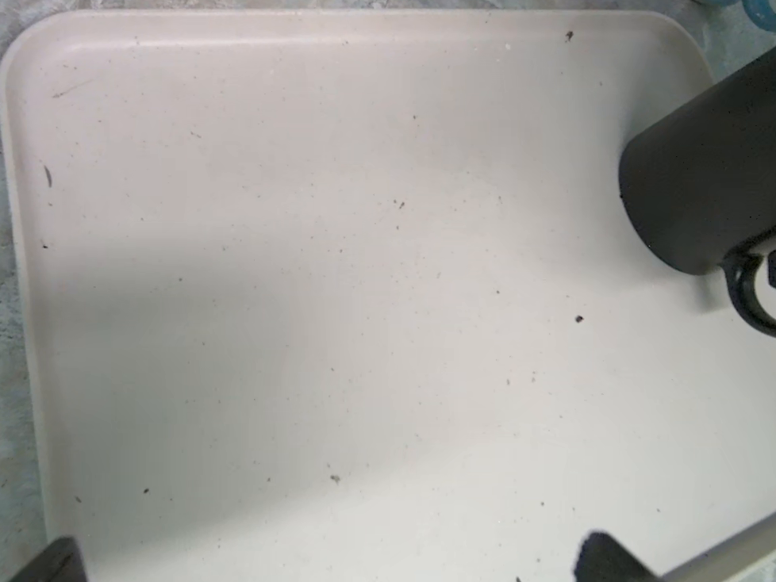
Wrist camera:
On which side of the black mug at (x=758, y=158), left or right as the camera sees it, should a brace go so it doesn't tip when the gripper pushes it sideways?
Right.
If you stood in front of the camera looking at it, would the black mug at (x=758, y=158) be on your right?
No.
